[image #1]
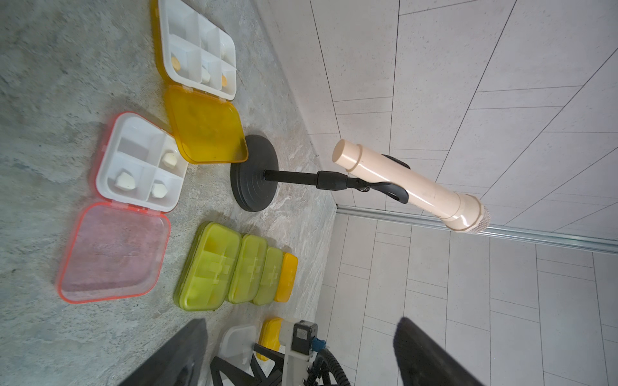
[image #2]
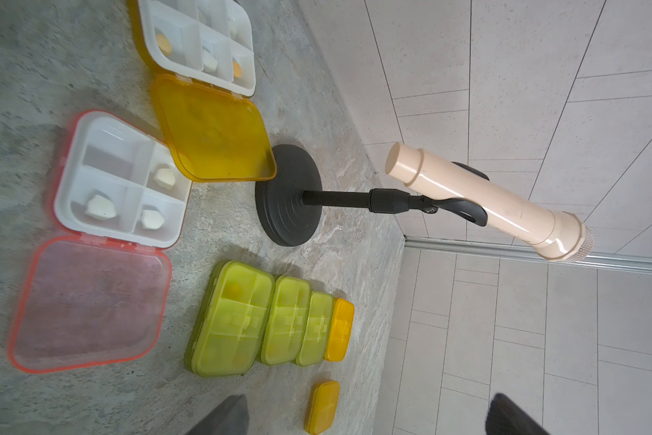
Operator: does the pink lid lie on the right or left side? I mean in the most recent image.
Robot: Left
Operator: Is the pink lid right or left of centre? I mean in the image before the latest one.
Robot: Left
